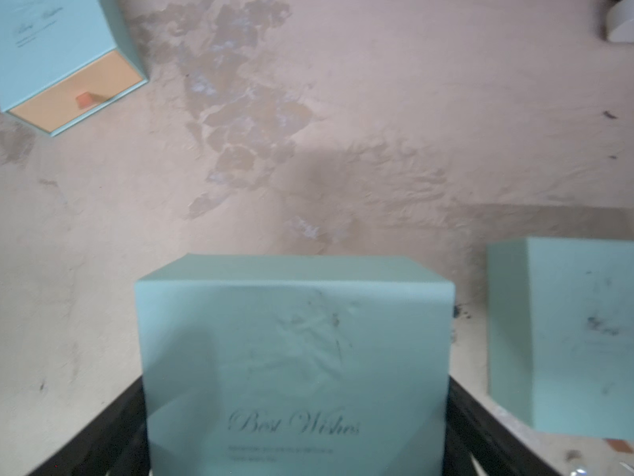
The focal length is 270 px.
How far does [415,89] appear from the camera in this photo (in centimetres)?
20.6

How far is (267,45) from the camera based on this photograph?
21.0 centimetres

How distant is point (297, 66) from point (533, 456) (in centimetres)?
23.2

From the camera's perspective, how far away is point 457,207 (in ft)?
0.641

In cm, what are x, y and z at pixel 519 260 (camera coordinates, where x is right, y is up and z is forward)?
(11.3, -1.2, 16.3)

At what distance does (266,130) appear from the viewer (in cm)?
20.2

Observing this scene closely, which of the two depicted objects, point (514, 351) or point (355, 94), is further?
point (355, 94)

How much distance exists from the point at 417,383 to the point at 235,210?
6.06 inches

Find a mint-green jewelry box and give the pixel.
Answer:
(294, 330)

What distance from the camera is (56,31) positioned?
17.2 centimetres

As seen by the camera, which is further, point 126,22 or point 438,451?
point 126,22

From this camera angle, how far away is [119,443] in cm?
6.4

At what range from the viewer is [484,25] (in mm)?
212

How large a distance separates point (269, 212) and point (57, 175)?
0.180 meters

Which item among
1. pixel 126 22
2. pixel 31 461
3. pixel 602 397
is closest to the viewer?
pixel 602 397

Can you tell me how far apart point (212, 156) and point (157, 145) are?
0.047 metres

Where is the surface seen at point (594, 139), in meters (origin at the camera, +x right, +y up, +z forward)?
(0.188, 0.063, 0.202)

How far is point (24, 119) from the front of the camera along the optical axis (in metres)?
0.178
